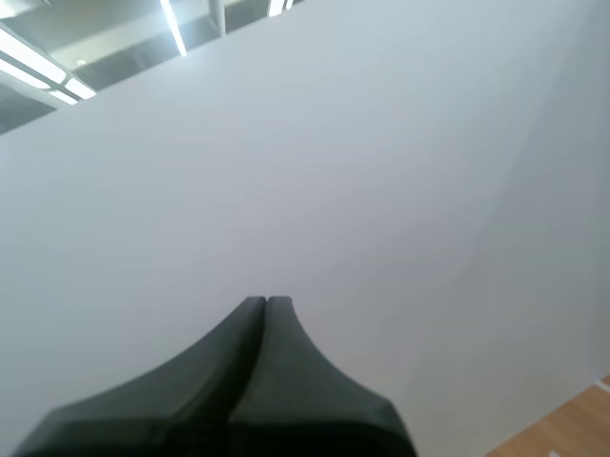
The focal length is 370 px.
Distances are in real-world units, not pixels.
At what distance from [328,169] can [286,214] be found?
8.6 cm

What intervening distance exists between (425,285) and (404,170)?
0.595 ft

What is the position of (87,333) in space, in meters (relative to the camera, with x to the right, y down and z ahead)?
(-0.296, 0.140, 0.483)

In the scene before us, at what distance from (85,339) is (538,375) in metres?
0.72

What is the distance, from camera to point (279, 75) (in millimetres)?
495

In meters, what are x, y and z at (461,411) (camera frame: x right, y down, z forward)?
(0.254, 0.313, 0.624)

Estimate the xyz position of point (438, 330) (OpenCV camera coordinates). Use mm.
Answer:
(204, 166, 594)

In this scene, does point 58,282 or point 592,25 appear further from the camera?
point 592,25

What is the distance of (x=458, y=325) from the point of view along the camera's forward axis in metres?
0.60

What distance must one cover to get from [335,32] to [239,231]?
0.991 feet

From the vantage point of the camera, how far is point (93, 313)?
482 mm

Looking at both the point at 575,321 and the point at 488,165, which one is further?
the point at 575,321

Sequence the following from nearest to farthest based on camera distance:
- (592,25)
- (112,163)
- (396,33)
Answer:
(112,163) < (396,33) < (592,25)

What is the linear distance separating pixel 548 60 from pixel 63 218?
2.425 ft

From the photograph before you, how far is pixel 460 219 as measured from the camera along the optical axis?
22.75 inches

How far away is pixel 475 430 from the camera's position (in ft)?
2.08

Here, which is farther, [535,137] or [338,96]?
[535,137]

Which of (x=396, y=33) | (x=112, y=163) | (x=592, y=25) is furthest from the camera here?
(x=592, y=25)

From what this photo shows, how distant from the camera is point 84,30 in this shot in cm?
186.7

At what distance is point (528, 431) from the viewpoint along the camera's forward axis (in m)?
0.65

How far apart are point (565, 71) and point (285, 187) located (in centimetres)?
48.9

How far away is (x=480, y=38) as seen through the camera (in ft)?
1.81

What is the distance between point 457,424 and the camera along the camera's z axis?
625 millimetres
